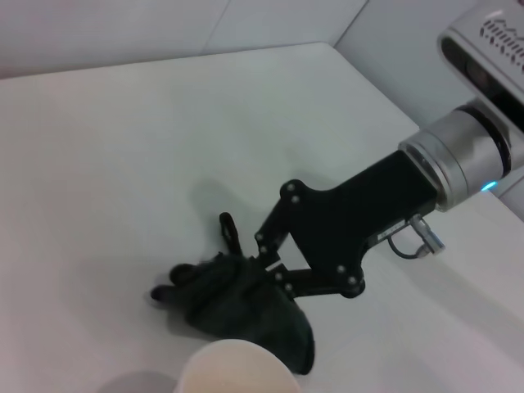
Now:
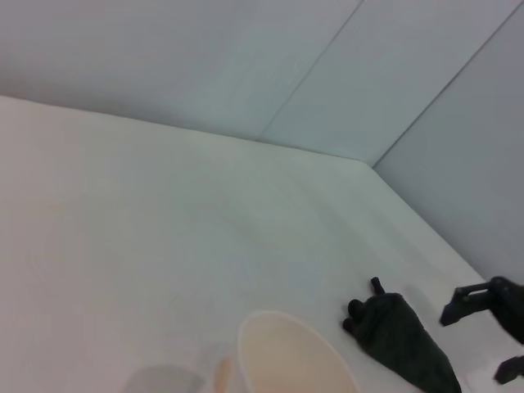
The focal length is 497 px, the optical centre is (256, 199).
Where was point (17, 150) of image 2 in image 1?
out of view
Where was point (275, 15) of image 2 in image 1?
out of view
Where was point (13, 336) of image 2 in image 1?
out of view
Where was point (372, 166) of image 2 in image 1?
[334, 44]
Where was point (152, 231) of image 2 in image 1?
[93, 220]
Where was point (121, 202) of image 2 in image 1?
[54, 194]
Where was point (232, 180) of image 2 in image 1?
[176, 120]
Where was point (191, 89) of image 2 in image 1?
[112, 24]
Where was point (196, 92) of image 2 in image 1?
[119, 25]
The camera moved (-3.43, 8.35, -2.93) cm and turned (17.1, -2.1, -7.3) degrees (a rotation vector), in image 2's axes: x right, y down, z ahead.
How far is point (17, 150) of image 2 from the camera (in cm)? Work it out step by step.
Match in image 1: out of view, so can't triangulate
Depth ≈ 35.4 cm
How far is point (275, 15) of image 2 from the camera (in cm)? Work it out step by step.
Match in image 1: out of view, so can't triangulate
Depth ≈ 51.8 cm
